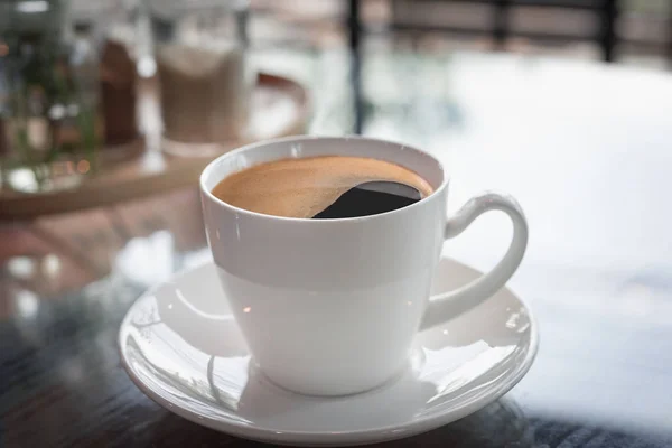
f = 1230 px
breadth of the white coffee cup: 86 mm
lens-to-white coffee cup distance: 404 mm
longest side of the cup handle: 58 mm
